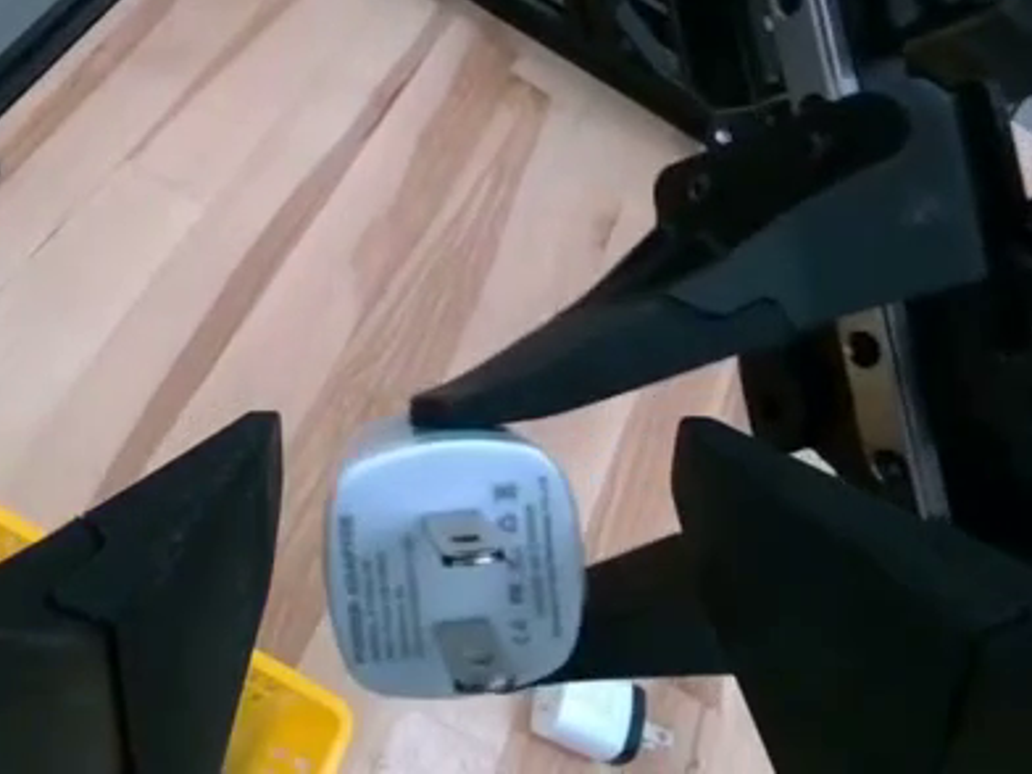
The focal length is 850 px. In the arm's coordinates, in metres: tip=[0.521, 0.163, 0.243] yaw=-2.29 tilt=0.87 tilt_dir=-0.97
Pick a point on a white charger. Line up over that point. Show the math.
White charger: at (456, 559)
Going straight down, the gripper lands at: (485, 451)
Gap right in the image ≈ -0.007 m
Gap up in the image ≈ -0.016 m
Image right, in the arm's axes = (cos(yaw), sin(yaw)) = (cos(-2.29), sin(-2.29)) = (-0.659, -0.752)
Image up, in the arm's axes = (-sin(yaw), cos(yaw)) = (0.752, -0.659)
Move = gap right * image right + gap up * image up = -0.007 * (-0.659, -0.752) + (-0.016) * (0.752, -0.659) = (-0.007, 0.016) m
New position = tip + move = (0.521, 0.163) + (-0.007, 0.016) = (0.514, 0.179) m
Distance to move = sqrt((-0.007)^2 + 0.016^2) = 0.017 m
Lined up before the move (within 0.02 m)? 0.017 < 0.02, so yes
